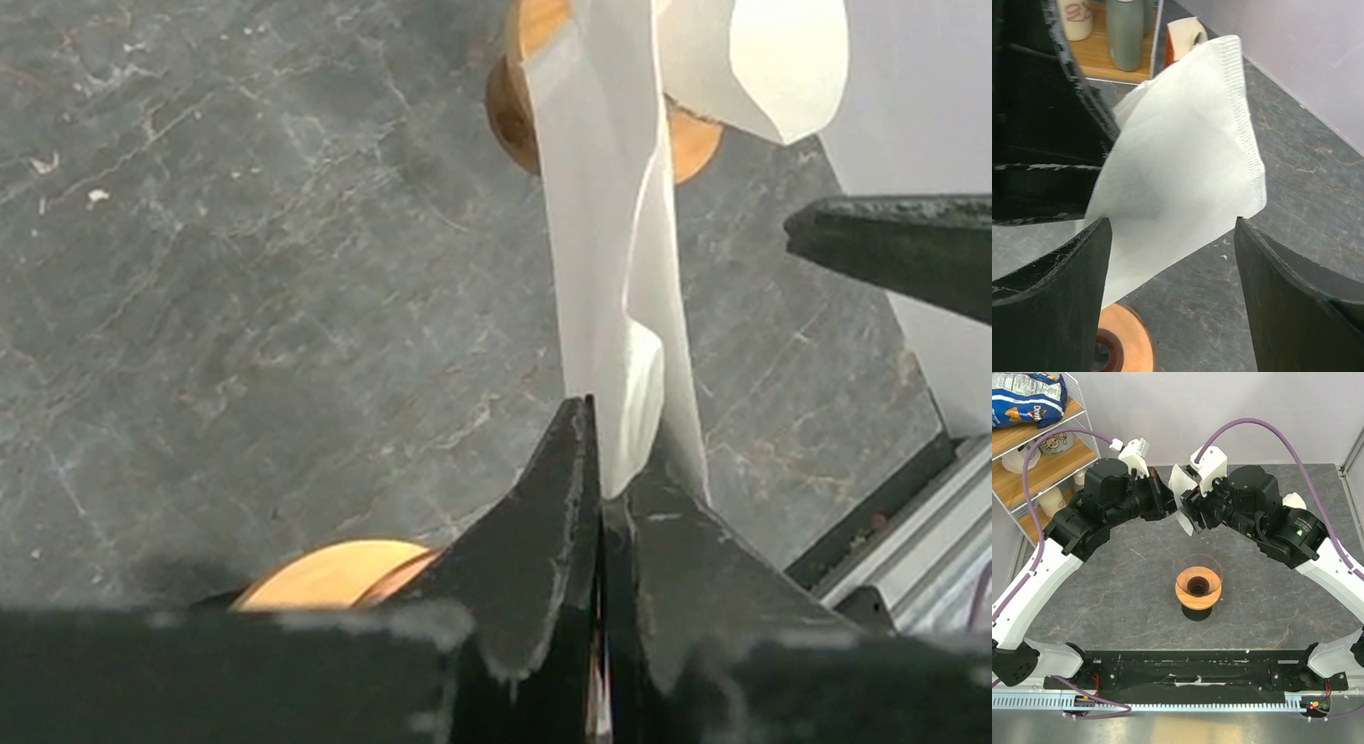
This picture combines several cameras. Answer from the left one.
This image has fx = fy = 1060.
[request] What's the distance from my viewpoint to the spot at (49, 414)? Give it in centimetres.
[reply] 46.9cm.
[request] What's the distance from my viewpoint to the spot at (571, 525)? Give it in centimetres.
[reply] 9.9cm.
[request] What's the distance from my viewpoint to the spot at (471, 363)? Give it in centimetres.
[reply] 57.8cm.
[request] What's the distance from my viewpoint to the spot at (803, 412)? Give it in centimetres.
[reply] 70.9cm.
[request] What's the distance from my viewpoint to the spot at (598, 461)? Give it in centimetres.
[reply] 11.8cm.
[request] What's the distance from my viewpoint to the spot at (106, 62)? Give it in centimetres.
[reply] 50.3cm.
